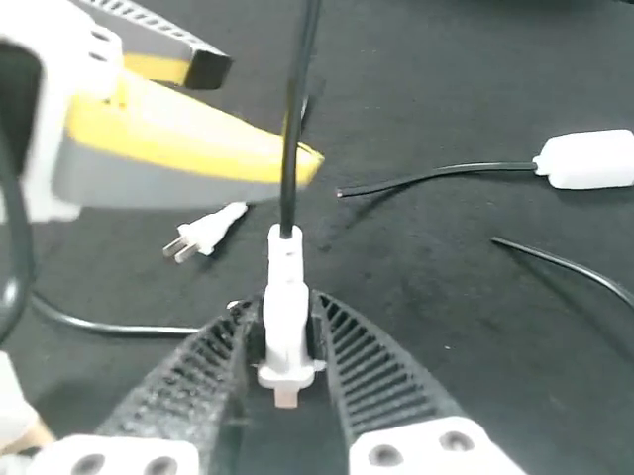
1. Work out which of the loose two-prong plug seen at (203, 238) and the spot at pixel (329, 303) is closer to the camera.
spot at pixel (329, 303)
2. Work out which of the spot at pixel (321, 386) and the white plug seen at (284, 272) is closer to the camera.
white plug seen at (284, 272)
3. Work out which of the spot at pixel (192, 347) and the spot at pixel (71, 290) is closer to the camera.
spot at pixel (192, 347)
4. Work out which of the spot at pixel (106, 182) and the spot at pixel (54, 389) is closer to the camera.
spot at pixel (106, 182)
